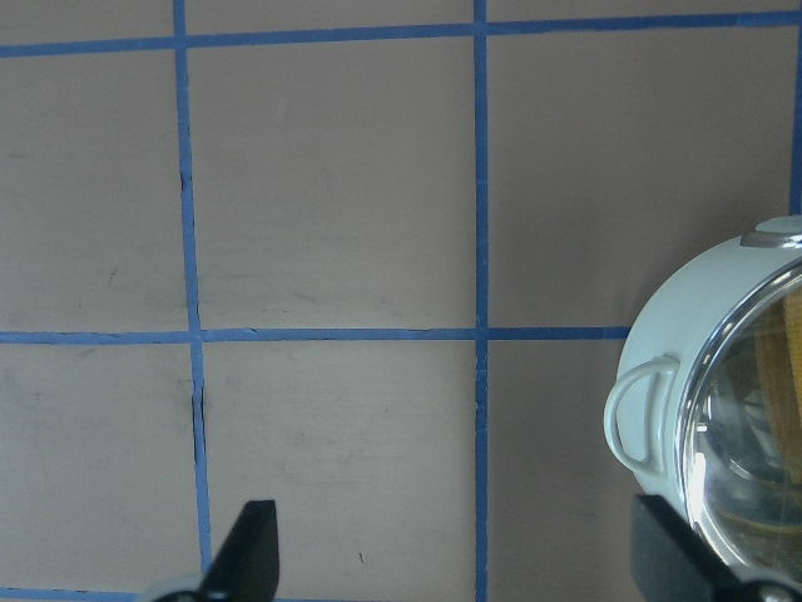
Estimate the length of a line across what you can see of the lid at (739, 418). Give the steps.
True span ≈ 15.4 cm
Edge pixels: (739, 306), (739, 563)
Span in pixels = 563 − 306 = 257 px
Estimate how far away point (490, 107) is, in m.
0.456
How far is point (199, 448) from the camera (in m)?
0.500
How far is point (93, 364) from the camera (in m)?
0.500
